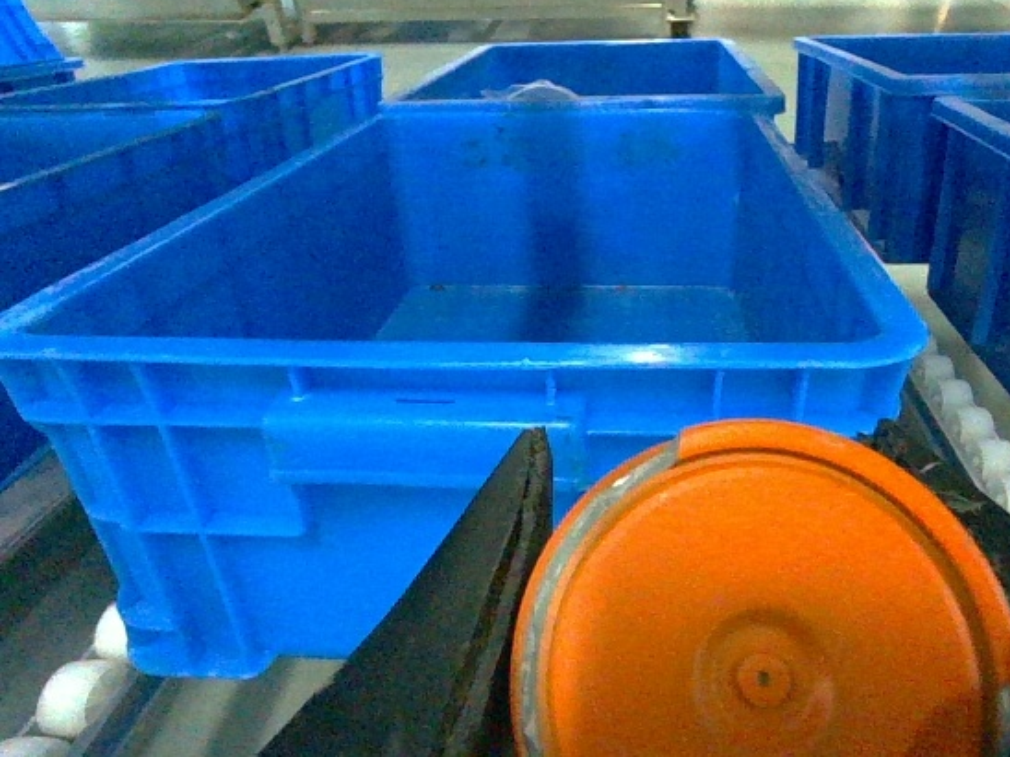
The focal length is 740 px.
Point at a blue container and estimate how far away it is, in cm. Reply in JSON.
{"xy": [281, 389], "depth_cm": 24.0}
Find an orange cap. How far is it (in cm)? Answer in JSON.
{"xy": [760, 592], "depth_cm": 6.4}
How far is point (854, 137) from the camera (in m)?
0.764
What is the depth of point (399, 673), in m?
0.062
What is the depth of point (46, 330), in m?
0.267
